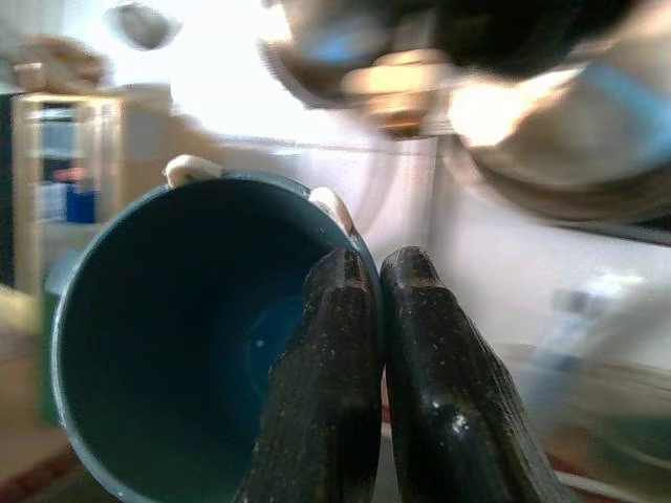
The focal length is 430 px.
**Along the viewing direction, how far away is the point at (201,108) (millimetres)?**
The point at (201,108) sits about 565 mm away.

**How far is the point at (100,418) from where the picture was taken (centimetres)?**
It's 10.0 cm away.

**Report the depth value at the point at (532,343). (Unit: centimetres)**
That's 44.2 cm.

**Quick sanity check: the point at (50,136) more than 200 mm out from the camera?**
yes

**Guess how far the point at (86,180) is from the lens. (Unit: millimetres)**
I'd say 402 mm.

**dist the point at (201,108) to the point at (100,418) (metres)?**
About 0.531 m apart.

